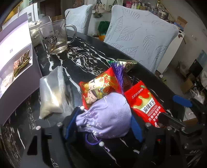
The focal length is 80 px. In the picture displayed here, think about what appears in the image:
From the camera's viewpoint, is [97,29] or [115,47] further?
[97,29]

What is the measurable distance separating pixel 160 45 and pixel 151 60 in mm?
103

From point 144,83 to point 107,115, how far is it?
0.129m

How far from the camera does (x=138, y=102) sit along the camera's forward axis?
12.7 centimetres

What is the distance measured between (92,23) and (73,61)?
80.26 inches

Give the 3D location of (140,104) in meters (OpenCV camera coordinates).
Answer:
(0.065, 0.029, 0.124)

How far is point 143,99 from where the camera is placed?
0.427 ft

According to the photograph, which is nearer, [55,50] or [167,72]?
[55,50]

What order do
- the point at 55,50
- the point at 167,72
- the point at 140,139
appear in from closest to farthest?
the point at 140,139, the point at 55,50, the point at 167,72

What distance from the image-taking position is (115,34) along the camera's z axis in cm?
43.2

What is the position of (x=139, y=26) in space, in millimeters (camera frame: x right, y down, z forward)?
(216, -358, 324)

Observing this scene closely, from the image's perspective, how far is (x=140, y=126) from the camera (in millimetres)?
72

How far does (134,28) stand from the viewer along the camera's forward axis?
1.139 feet

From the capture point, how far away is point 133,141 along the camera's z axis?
0.097 metres

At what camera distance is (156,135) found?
5.3 centimetres

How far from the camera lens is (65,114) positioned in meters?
0.116

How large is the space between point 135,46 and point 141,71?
289mm
